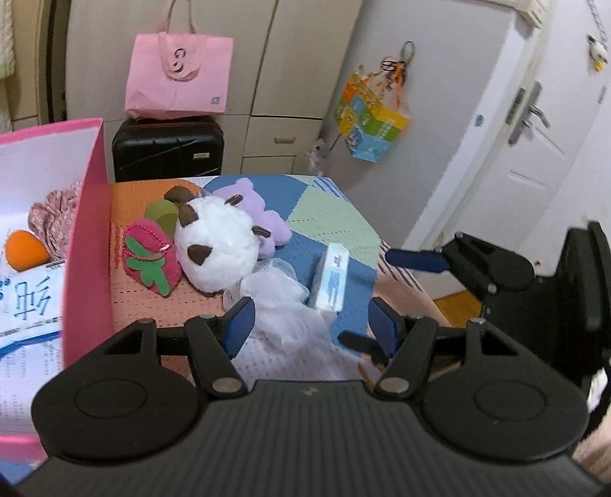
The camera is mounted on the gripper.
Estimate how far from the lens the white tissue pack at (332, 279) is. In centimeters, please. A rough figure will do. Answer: 24 centimeters
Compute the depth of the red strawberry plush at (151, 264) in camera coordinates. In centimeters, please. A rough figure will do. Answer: 21 centimeters
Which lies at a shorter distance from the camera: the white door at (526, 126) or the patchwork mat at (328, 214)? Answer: the patchwork mat
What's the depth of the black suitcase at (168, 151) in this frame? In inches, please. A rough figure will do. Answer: 29 inches
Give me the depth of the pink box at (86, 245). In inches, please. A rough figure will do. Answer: 6 inches
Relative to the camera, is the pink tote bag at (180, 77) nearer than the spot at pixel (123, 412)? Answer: no
